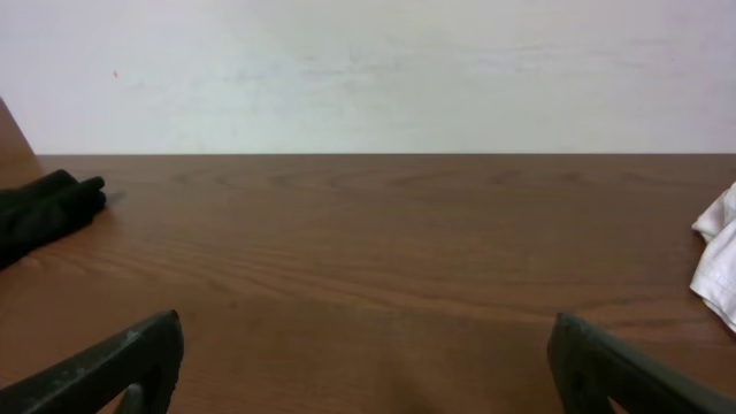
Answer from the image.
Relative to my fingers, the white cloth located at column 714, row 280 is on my right.
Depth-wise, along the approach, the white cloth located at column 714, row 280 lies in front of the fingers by 16.9 centimeters.
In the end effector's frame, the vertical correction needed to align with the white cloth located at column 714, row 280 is 10.2 centimeters down.
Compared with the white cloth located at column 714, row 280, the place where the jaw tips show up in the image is lower.
